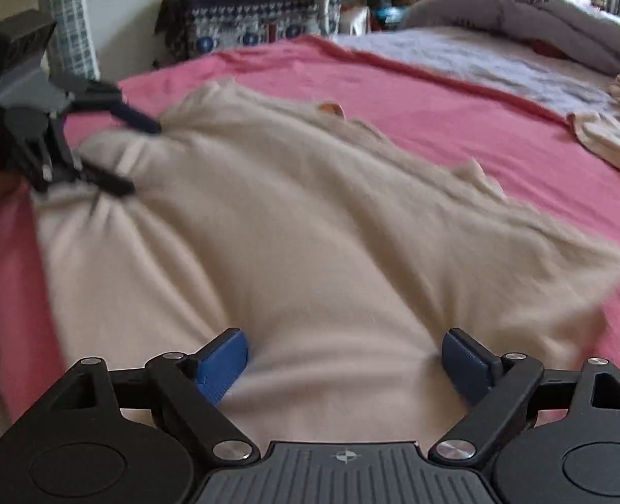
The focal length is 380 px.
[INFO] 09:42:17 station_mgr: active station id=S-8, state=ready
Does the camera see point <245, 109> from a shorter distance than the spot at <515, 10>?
yes

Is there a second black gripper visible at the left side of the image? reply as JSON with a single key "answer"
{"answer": "yes"}

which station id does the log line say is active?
The active station id is S-8.

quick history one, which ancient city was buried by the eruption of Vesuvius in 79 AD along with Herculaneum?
Pompeii

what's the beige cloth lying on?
It's lying on a pink fabric surface that looks like a bed cover.

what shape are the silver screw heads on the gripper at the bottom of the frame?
The silver screw heads are round.

